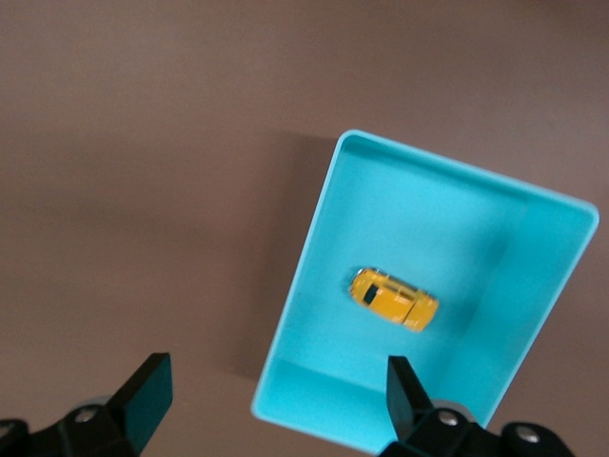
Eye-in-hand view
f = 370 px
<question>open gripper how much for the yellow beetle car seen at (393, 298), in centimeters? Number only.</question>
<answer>4.9</answer>
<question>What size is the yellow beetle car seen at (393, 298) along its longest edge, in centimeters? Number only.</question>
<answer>10.3</answer>
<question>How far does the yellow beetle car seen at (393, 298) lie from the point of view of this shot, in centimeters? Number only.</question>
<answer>43.1</answer>
